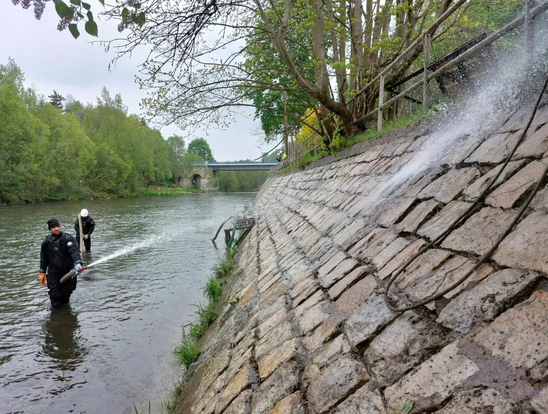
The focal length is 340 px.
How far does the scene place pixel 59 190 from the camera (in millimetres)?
42219

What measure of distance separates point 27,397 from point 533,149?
6842 millimetres

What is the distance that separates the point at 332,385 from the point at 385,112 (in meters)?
9.66

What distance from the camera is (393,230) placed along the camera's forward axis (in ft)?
10.4

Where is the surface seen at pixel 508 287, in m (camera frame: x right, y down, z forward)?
(1.18, 0.41, 1.69)

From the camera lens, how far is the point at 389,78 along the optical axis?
993 centimetres

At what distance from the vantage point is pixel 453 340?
1687 mm

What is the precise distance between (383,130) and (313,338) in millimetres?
5199

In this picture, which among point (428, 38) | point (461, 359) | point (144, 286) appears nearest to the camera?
point (461, 359)

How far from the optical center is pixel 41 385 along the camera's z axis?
5.18 m

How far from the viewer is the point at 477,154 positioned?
10.2 feet

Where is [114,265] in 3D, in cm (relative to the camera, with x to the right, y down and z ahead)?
(-572, 210, 1205)

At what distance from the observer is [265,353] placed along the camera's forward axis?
281cm

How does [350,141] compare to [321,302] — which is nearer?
[321,302]

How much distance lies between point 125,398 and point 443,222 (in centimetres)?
500

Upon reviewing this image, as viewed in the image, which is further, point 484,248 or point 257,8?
point 257,8

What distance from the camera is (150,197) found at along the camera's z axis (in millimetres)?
59312

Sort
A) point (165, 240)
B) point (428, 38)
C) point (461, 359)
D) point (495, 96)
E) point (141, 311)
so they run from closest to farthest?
point (461, 359) < point (495, 96) < point (428, 38) < point (141, 311) < point (165, 240)

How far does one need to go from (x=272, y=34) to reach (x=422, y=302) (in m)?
7.04

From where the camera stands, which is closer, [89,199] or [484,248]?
[484,248]

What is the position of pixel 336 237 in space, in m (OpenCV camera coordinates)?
(0.77, 0.38, 4.10)

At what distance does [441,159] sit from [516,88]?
1144 mm

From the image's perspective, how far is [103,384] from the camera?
17.2ft
